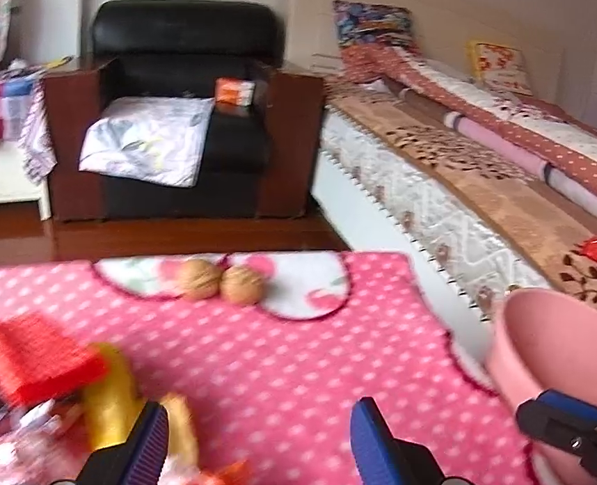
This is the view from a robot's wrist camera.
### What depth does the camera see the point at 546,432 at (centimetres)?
16.7 cm

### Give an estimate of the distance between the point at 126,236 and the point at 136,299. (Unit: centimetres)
110.4 cm

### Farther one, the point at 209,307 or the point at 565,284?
the point at 565,284

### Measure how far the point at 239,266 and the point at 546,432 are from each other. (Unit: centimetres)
27.0 cm

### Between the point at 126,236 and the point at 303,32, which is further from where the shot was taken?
the point at 303,32

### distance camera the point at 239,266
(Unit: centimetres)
36.5 cm

